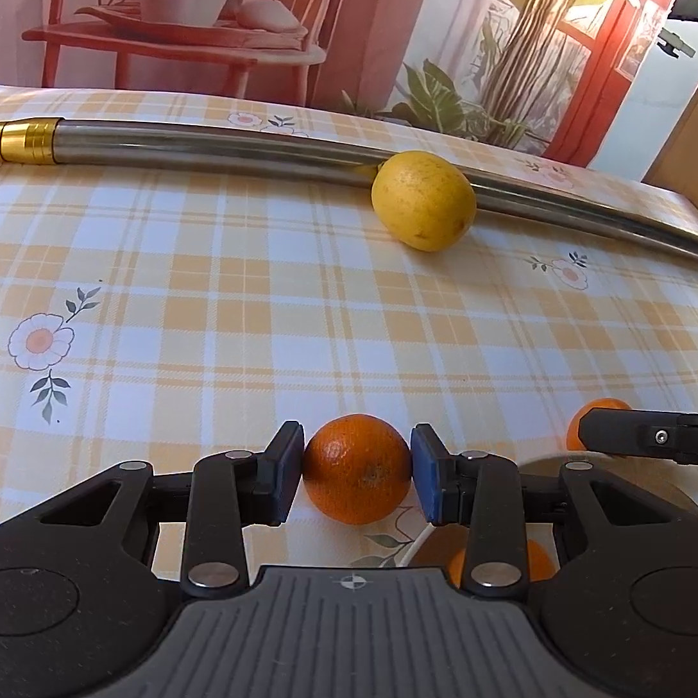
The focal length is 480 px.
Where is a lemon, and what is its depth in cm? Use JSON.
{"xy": [423, 201], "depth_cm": 24.6}
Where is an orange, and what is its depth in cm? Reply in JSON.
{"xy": [357, 468], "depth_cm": 13.1}
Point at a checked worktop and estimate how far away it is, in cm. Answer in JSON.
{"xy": [235, 284], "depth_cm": 22.6}
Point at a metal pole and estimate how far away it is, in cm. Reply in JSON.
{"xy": [235, 143], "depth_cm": 26.9}
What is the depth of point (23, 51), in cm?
51.1
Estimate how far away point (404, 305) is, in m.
0.247
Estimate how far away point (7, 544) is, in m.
0.055
